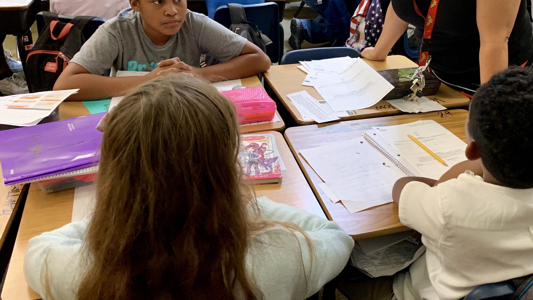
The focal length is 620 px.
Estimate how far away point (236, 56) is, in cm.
194.7
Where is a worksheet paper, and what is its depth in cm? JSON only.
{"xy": [354, 173], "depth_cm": 154.0}
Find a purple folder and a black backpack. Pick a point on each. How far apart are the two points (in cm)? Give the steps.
Purple folder: pixel (49, 149), depth ≈ 143.6 cm
Black backpack: pixel (54, 50), depth ≈ 207.9 cm
Difference in the image plane ≈ 36.6 cm
Depth difference = 207.9 - 143.6 = 64.3 cm
Distance = √(difference in the image plane² + depth difference²) = √(36.6² + 64.3²) = 74.0 cm
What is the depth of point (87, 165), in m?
1.402
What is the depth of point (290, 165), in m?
1.553
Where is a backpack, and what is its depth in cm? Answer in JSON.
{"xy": [341, 0], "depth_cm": 331.2}
